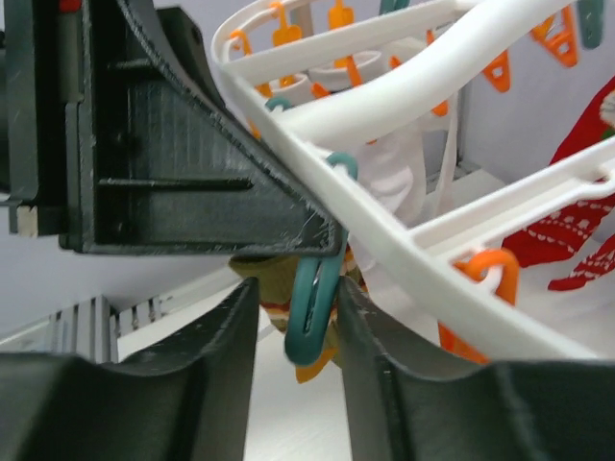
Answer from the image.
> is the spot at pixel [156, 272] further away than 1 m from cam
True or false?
false
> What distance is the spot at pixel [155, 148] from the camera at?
12.6 cm
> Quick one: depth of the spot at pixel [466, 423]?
4.1 cm
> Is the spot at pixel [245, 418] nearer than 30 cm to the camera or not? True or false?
true
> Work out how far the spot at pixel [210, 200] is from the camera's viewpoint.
12.6 cm
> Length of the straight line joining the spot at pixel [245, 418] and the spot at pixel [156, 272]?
59.5 cm
